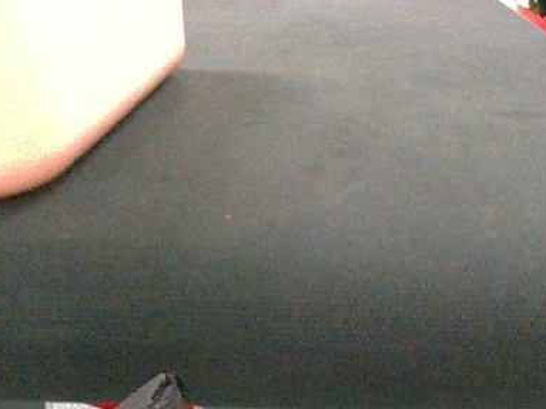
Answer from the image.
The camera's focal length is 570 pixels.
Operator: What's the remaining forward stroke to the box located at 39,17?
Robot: 7.2 inches
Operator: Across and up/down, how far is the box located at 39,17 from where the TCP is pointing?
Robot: left by 5.8 inches, up by 1.5 inches
